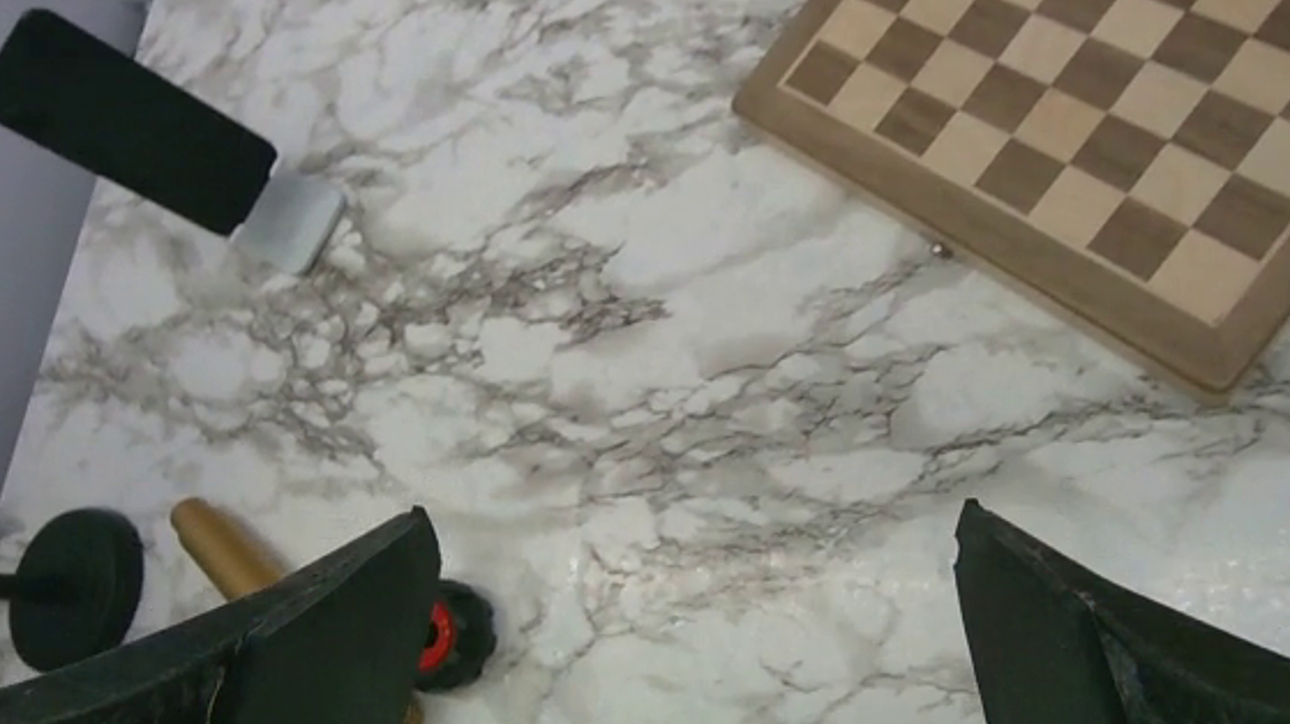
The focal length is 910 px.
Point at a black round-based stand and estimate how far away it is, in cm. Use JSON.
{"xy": [70, 591], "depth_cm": 58.9}
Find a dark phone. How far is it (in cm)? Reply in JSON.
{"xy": [65, 91], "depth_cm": 51.9}
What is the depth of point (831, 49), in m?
0.476
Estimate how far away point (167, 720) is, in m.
0.079
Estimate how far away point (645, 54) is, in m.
0.556
